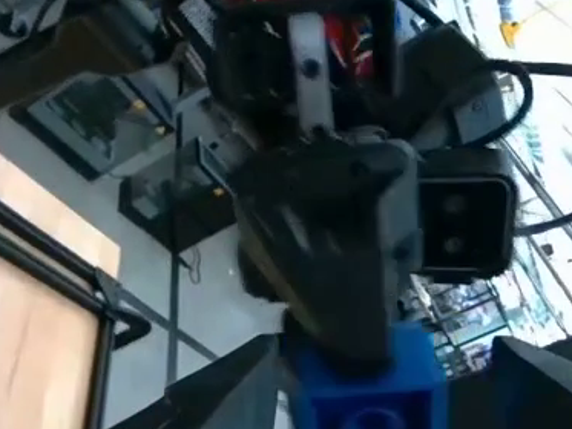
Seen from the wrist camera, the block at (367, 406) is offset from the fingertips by 0.004 m to the left.
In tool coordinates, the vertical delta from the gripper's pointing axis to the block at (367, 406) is 0.016 m down.
